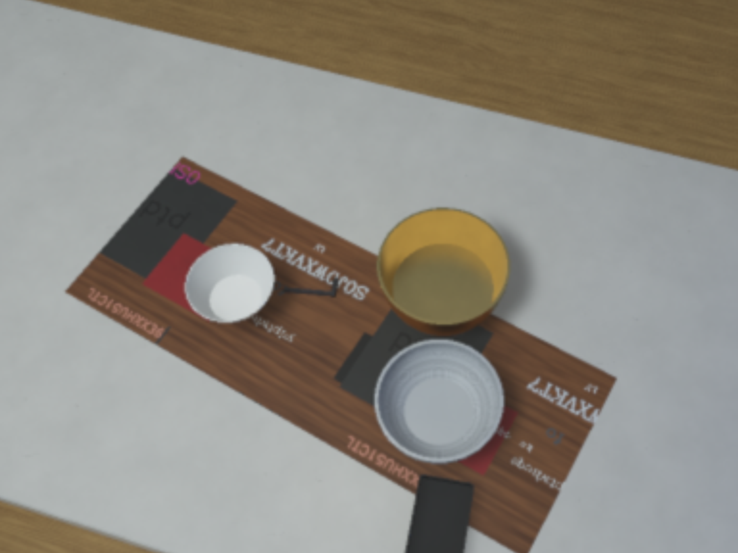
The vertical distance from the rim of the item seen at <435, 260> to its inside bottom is 5.7 centimeters.
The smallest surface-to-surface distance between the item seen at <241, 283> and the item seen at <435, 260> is 11.7 centimeters.
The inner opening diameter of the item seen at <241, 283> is 9.6 centimeters.
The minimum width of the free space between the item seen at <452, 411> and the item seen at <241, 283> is 15.4 centimeters.
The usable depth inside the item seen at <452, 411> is 3.8 centimeters.
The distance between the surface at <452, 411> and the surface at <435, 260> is 18.9 centimeters.
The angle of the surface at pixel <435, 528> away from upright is 90 deg.
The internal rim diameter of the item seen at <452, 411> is 12.9 centimeters.
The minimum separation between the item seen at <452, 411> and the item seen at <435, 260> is 1.0 centimeters.
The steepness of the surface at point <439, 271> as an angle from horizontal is 0 deg.
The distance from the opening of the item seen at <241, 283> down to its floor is 3.9 centimeters.
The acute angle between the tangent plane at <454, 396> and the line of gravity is 89 deg.
